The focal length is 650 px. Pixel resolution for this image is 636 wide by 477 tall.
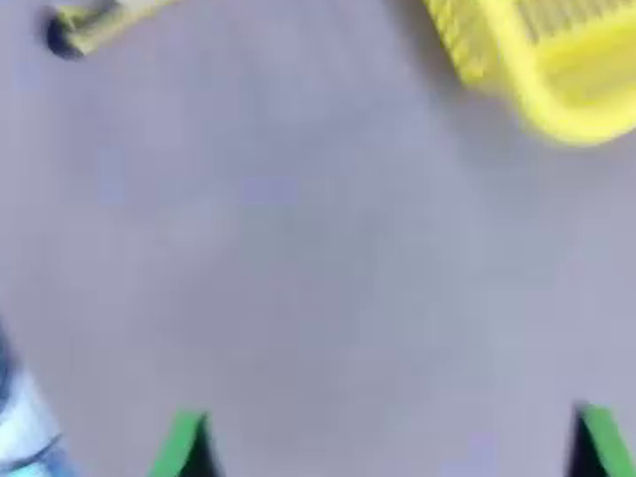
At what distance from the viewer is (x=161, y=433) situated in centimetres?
43.0

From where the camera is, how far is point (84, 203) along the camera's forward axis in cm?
41.3

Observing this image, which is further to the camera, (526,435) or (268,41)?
(526,435)

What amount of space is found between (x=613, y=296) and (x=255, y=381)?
10.14 inches

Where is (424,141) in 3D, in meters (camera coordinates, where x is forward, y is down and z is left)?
(0.412, -0.063, -0.069)

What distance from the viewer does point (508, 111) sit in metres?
0.41

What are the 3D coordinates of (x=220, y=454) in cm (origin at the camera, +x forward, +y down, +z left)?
(43.2, 15.0, 7.0)

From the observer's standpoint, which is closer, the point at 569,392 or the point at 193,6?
the point at 193,6

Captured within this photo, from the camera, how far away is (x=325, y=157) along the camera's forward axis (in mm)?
412

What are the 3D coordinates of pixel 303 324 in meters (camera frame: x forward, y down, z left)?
(0.423, 0.057, 0.010)

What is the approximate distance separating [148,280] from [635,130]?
35.0 centimetres

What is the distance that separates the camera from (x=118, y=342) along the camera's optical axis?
42.3cm

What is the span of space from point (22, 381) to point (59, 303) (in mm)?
210

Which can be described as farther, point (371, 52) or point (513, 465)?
point (513, 465)

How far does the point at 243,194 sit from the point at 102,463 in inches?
8.64

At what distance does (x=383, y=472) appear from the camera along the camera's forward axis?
0.44 meters

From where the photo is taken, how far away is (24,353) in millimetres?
422

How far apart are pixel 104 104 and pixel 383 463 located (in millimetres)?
310

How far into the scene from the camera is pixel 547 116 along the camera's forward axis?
8.64 inches

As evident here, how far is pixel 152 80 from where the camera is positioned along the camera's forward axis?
405 millimetres

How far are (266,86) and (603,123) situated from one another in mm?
239
